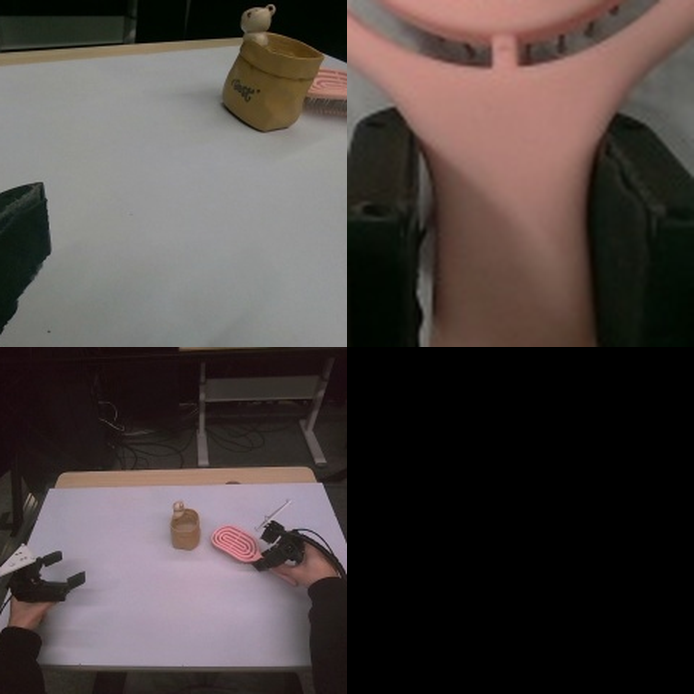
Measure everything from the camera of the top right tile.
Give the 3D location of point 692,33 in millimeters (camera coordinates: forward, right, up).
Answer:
(84, 20, 17)

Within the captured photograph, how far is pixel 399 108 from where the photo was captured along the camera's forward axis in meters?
0.083

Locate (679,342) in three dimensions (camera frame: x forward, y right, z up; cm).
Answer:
(7.4, 1.6, -1.7)

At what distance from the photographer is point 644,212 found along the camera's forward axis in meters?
0.073

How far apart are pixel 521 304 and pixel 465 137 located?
0.068 feet

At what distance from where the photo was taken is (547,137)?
3.27 inches

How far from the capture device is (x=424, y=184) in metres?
0.085

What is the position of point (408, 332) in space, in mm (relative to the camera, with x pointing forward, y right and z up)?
(71, -12, -16)

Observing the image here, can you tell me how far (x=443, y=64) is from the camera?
82 millimetres

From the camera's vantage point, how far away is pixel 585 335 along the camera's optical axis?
3.32 inches

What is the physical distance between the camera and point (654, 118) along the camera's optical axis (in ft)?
0.373

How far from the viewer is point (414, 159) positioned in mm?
82

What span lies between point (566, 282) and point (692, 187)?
19 mm

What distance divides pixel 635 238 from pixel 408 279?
0.078 ft

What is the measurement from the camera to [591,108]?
84mm

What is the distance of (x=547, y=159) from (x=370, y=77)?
24mm

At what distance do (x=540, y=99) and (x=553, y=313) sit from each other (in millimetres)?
25
